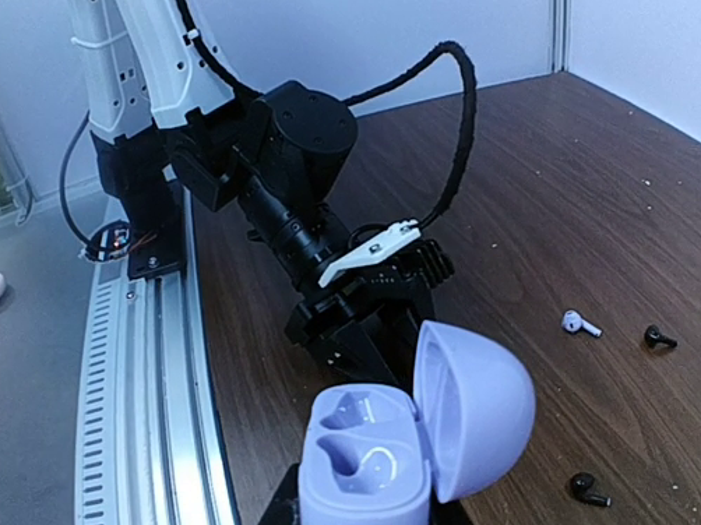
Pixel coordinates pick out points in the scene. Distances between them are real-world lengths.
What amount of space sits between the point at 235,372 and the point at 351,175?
307 mm

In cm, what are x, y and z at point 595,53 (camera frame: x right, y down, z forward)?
(45.0, -37.5, 72.6)

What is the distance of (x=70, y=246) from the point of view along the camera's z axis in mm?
555

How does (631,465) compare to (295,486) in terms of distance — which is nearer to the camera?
(295,486)

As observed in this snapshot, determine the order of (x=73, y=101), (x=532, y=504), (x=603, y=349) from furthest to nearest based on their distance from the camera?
1. (x=73, y=101)
2. (x=603, y=349)
3. (x=532, y=504)

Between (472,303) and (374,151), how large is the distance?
0.303 metres

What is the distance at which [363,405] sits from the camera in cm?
9.4

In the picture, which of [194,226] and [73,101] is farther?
[73,101]

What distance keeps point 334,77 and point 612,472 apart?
660 millimetres

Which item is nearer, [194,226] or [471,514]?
[471,514]

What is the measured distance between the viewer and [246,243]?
1.671ft

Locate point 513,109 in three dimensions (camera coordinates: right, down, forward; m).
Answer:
(0.254, -0.236, 0.681)

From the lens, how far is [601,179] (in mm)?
513

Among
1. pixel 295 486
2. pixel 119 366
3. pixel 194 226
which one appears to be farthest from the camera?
pixel 194 226

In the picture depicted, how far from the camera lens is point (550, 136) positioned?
1.995 feet

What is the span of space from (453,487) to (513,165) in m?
0.548

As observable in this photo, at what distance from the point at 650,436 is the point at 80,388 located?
471 millimetres

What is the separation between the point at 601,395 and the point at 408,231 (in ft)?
0.647

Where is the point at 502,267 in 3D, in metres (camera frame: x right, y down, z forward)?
(0.142, 0.006, 0.430)

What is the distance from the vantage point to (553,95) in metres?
0.705

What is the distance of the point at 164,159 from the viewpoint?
0.494m

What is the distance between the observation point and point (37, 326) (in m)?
0.446

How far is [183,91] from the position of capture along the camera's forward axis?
0.307 metres
